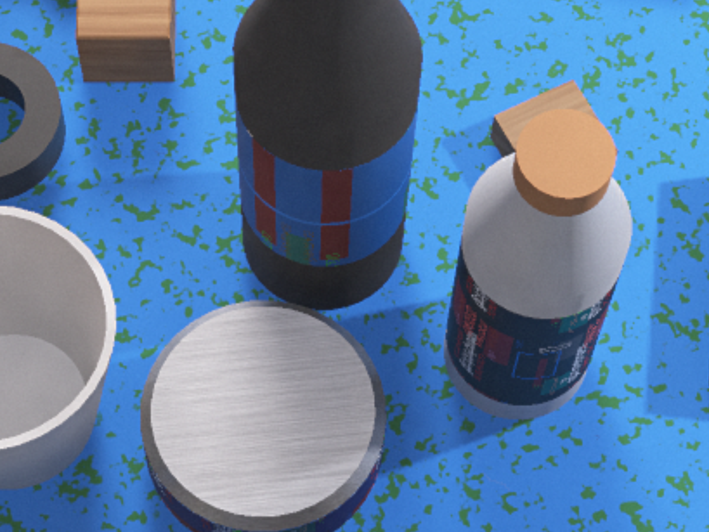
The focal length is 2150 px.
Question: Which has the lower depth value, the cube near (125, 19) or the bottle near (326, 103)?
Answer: The bottle is nearer the lens.

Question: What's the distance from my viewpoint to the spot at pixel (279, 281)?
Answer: Looks like 78.1 cm.

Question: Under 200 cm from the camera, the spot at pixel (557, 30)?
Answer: Yes.

